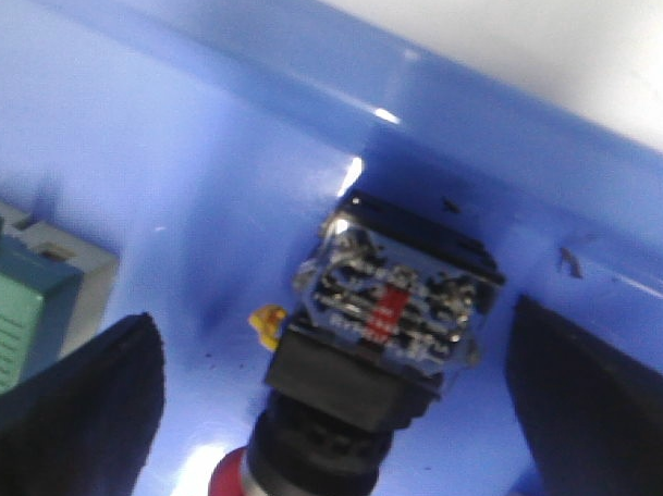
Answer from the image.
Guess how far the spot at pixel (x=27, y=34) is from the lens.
5.0 in, roughly.

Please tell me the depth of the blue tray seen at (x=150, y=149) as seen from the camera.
5.1 in, roughly.

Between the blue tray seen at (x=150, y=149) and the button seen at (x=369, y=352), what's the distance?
Around 2.9 in, point to point.

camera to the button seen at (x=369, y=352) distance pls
Approximately 4.1 in.

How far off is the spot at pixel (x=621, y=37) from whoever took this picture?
About 4.4 in from the camera.

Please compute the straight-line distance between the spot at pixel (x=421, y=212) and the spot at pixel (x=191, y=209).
It comes to 2.2 in.

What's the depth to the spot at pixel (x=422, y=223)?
Looks like 4.5 in.

